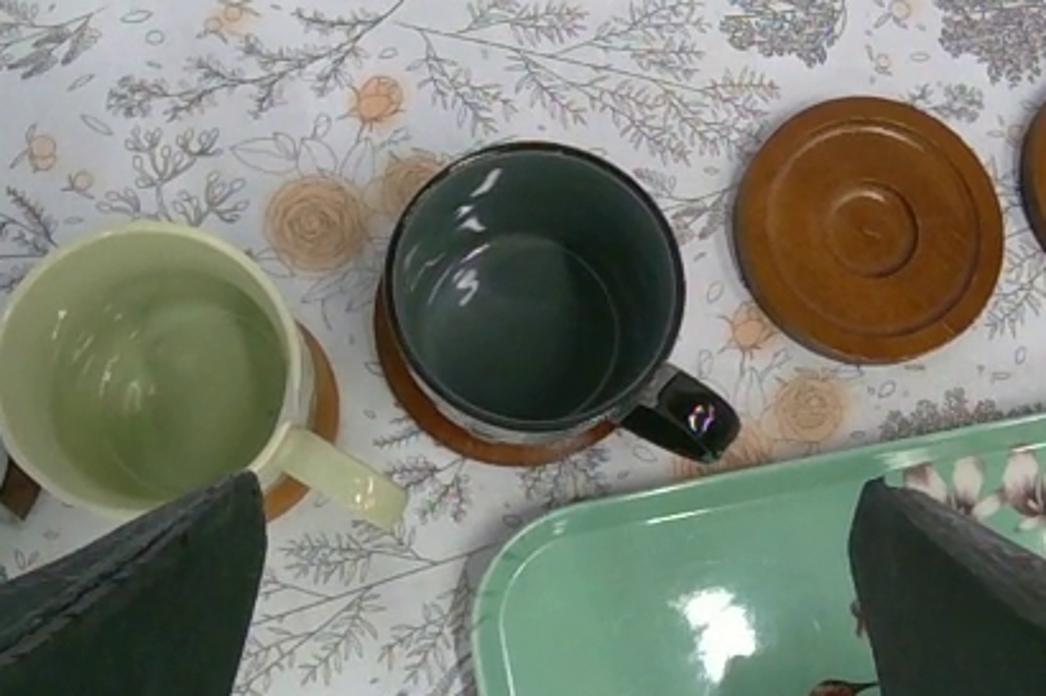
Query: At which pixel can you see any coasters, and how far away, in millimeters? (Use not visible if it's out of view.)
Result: (866, 228), 442 millimeters
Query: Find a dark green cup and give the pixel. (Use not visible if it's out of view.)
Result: (531, 291)
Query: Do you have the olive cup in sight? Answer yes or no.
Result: yes
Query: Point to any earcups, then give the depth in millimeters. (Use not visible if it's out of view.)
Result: not visible
